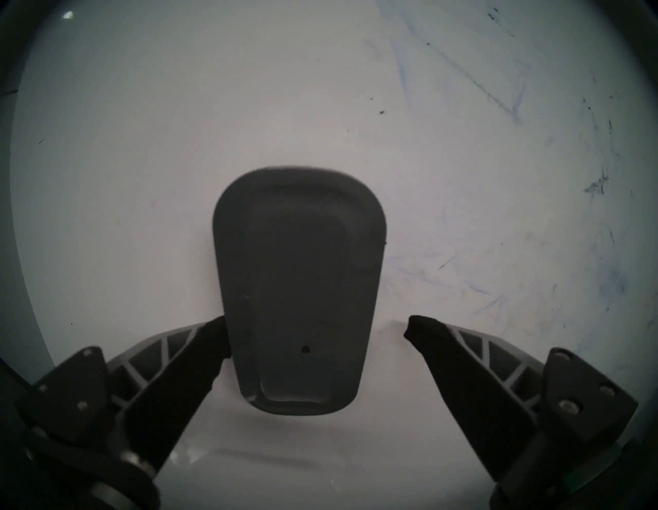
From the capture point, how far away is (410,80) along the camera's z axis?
8.1 centimetres

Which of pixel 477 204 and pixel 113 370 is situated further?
pixel 477 204

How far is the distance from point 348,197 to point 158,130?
76 millimetres

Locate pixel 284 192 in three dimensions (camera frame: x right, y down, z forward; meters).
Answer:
(-0.013, -0.019, 0.076)

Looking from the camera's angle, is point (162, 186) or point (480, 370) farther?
point (162, 186)

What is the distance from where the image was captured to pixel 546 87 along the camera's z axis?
0.080 m

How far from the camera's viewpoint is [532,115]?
3.35 inches

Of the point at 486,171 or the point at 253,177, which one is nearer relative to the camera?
the point at 253,177

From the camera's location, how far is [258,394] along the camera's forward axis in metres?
0.111

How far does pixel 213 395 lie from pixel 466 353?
6.06 inches

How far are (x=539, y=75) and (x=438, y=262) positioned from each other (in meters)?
0.091

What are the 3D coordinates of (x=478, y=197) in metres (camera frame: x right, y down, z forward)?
(0.064, -0.024, 0.100)

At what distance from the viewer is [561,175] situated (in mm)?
96

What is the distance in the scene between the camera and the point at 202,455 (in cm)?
19.5

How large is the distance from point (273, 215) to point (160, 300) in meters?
0.085

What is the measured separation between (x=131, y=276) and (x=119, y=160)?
2.17 inches

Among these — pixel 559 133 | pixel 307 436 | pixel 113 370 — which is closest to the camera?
pixel 113 370

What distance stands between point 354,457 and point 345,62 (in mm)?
271

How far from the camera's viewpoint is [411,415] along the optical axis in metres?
0.168

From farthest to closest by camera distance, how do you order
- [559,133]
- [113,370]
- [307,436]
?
[307,436] → [559,133] → [113,370]

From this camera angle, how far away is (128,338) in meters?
0.128

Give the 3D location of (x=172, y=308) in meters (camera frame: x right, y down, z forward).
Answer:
(-0.078, 0.028, 0.119)

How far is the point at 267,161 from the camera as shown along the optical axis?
0.091 metres
